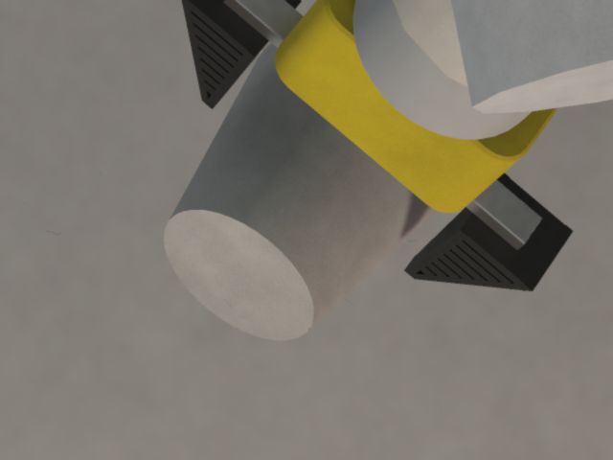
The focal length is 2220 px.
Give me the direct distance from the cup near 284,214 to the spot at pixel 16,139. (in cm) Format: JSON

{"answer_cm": 87.7}

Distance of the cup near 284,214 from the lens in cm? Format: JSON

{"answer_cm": 76.5}

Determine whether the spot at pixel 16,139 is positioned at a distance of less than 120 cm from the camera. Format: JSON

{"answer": false}

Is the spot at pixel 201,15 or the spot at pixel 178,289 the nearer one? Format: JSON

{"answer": "spot at pixel 201,15"}

